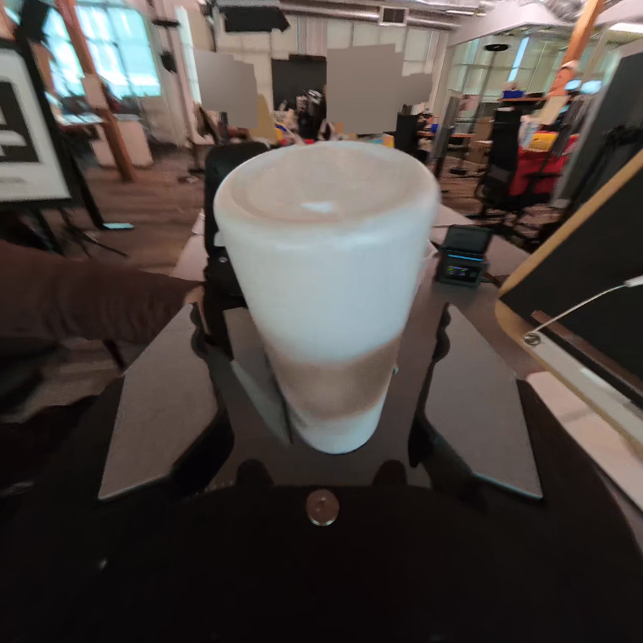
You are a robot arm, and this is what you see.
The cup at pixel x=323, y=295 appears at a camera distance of 0.082 meters.
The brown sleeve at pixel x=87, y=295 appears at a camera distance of 0.318 meters.
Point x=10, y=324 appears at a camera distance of 0.302 meters.
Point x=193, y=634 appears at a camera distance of 0.037 meters.
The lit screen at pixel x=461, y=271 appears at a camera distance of 0.471 meters.
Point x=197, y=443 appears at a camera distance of 0.064 meters.
